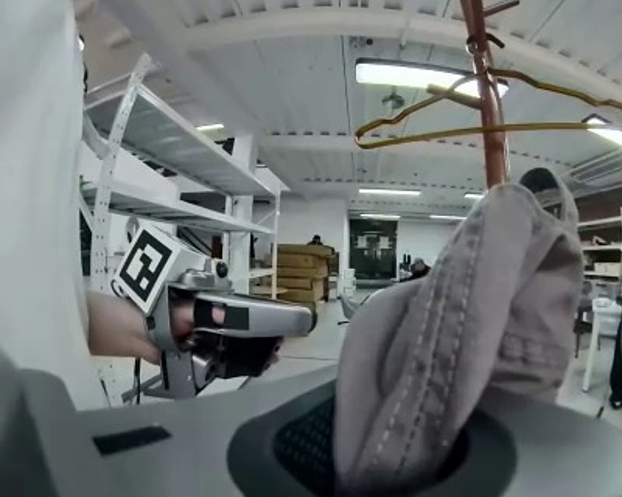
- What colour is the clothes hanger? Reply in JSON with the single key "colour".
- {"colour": "gold"}
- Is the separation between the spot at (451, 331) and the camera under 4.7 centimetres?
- Nope
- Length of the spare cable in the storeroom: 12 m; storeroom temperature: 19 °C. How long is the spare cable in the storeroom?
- 12 m
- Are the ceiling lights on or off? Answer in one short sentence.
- The ceiling lights are on.
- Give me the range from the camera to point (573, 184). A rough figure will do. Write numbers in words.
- Two hundred forty-nine centimetres
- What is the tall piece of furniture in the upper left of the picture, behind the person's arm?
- A metal shelving unit
